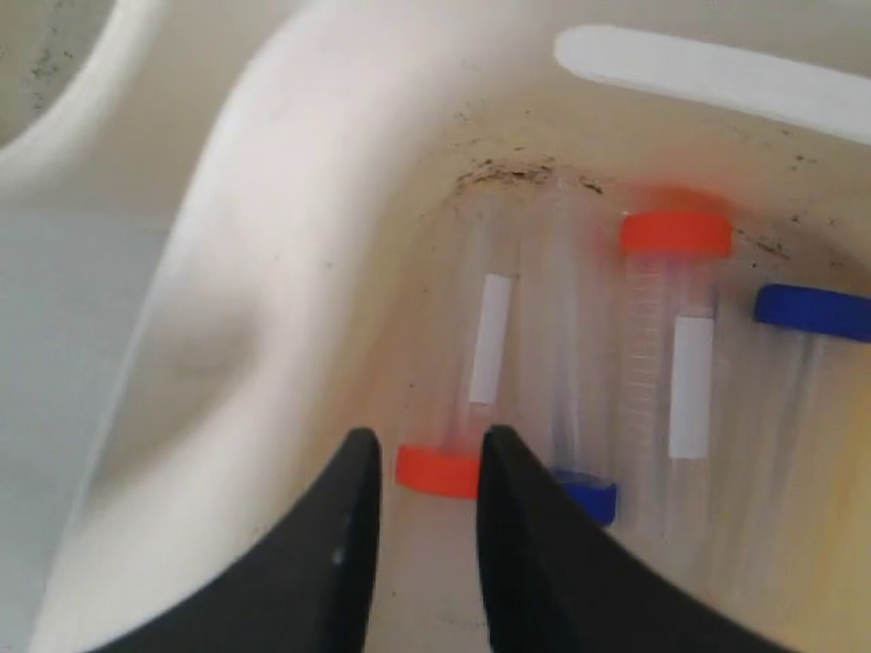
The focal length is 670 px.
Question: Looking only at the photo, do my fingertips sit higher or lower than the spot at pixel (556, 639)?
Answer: higher

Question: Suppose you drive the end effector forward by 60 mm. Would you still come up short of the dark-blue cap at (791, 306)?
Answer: yes

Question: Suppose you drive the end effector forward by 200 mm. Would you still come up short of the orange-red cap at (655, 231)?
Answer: no

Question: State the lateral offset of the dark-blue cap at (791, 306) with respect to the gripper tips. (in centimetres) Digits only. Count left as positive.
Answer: -11

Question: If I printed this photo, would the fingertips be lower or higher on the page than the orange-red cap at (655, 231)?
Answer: lower

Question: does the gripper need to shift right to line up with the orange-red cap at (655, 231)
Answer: yes

